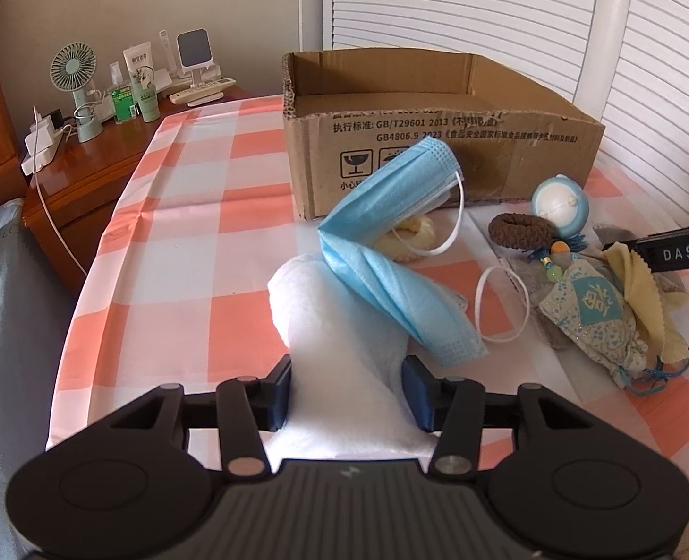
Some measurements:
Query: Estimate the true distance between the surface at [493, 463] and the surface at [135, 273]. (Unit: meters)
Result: 0.230 meters
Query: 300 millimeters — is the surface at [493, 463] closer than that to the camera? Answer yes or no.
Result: yes
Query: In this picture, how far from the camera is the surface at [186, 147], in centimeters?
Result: 32.1 centimeters
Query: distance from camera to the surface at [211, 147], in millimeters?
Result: 318 millimeters
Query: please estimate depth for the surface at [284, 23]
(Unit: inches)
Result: 30.4 inches
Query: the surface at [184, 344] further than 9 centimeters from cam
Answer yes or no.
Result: yes
